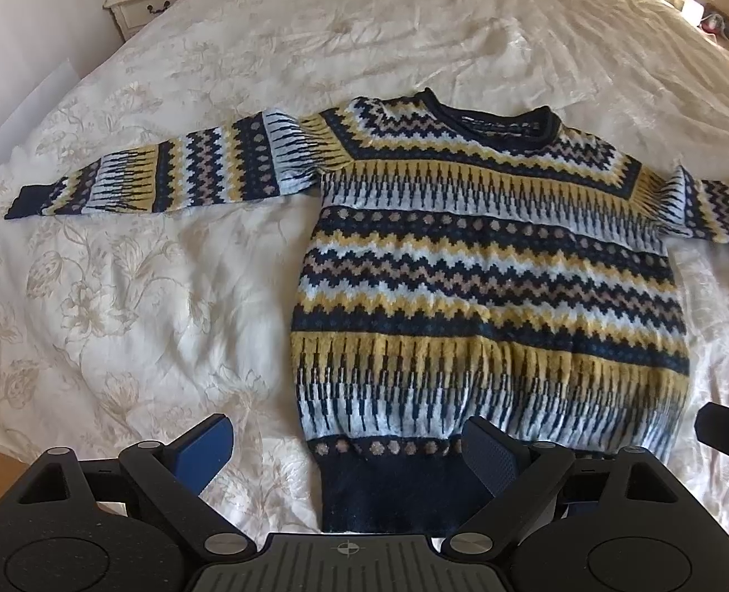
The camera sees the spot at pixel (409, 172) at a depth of 0.444 meters.
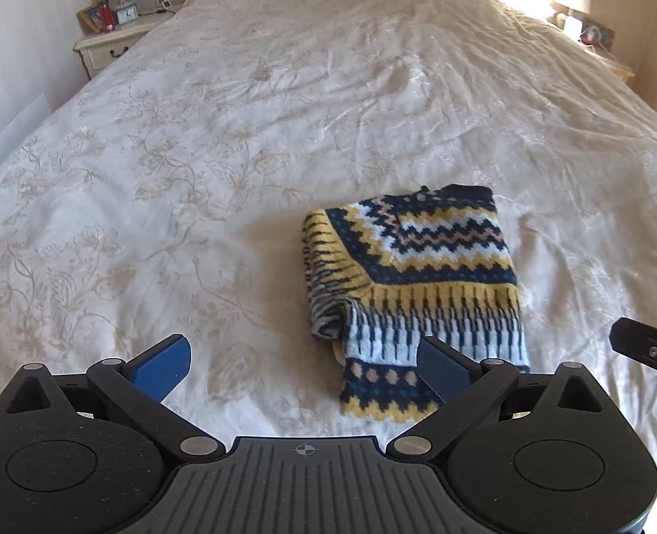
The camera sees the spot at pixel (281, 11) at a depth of 0.979 meters.
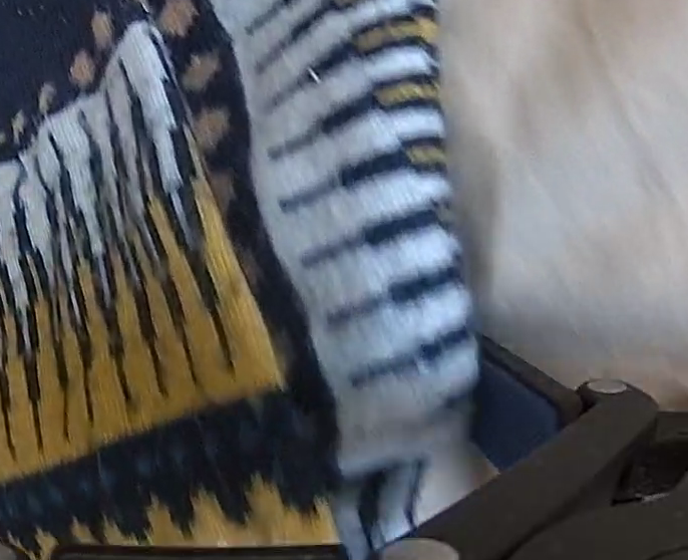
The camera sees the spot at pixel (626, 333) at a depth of 0.121 meters.
